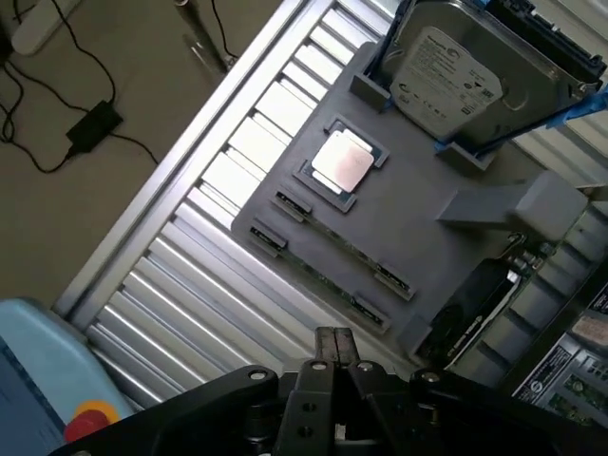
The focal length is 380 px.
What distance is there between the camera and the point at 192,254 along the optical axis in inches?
13.43

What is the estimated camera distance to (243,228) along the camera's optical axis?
331mm

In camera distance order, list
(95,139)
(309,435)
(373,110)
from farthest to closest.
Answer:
(95,139) > (373,110) > (309,435)

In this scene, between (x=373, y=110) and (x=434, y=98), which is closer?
(x=434, y=98)

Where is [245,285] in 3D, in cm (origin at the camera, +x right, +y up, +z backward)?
(-5.2, -4.8, -34.1)

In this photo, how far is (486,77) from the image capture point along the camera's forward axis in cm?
20.9

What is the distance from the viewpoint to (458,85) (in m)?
0.231

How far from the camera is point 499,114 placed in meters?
0.232

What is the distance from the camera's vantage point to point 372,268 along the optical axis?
12.35 inches

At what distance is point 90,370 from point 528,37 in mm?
369

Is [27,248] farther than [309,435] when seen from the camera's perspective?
Yes

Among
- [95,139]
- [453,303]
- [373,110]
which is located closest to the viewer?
[453,303]

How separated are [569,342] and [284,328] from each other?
247mm

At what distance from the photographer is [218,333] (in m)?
0.343

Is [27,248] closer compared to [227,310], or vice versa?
[227,310]

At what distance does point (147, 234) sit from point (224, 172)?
0.296ft

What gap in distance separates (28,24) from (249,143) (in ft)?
4.301

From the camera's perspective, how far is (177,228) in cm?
34.0

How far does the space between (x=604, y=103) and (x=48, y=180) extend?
1425 millimetres

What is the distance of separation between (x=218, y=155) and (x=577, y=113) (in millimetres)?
264

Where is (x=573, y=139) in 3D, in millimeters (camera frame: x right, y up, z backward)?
(241, 83, -330)

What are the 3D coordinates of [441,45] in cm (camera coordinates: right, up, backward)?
(7.8, 10.6, -21.0)

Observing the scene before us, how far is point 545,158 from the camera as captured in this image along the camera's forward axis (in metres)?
0.332
